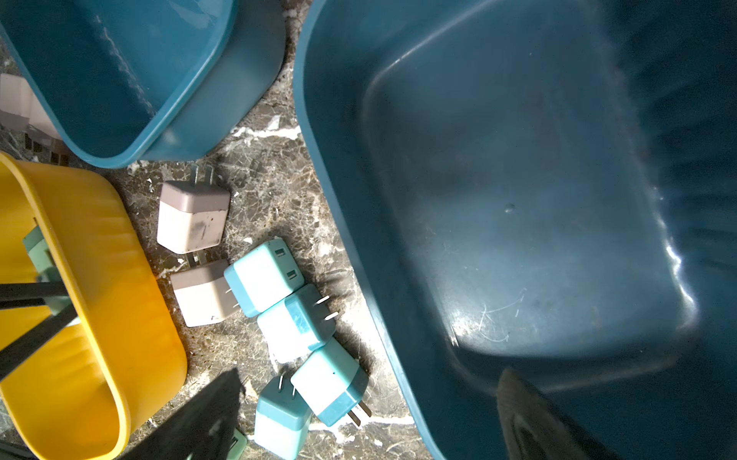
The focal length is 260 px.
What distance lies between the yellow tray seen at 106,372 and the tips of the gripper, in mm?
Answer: 216 mm.
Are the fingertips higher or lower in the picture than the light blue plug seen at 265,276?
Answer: Lower.
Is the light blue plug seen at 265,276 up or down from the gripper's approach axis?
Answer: Down.
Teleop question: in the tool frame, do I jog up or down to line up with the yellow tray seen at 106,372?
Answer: Down.
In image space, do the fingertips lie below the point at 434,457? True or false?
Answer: False.
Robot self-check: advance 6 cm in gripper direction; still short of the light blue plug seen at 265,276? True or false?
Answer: True.
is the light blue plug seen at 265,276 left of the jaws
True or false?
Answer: True.
